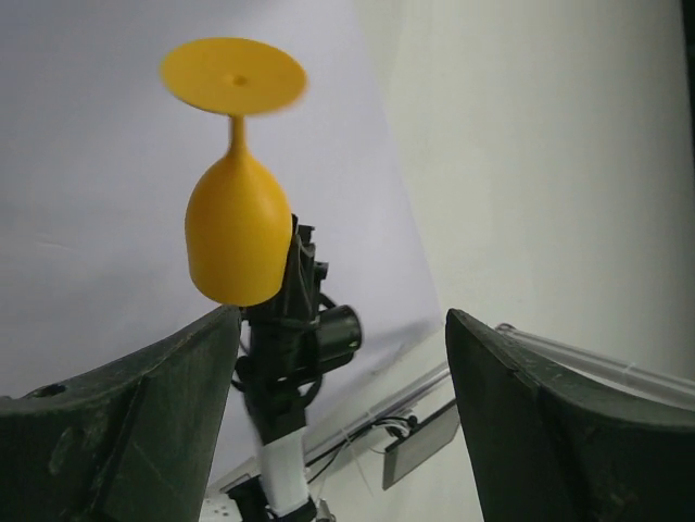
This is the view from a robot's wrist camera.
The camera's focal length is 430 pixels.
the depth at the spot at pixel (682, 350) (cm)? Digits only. 160.1
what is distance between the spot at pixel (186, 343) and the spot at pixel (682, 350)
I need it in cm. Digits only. 201.5
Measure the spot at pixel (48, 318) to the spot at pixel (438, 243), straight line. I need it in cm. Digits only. 80.6
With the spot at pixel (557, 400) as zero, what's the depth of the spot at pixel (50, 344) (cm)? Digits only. 58.7
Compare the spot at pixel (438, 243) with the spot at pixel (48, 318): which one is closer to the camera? spot at pixel (48, 318)
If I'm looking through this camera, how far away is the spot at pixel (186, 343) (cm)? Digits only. 11.2
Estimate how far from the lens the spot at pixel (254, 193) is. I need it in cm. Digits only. 27.5
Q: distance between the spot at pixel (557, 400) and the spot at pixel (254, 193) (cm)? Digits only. 23.1
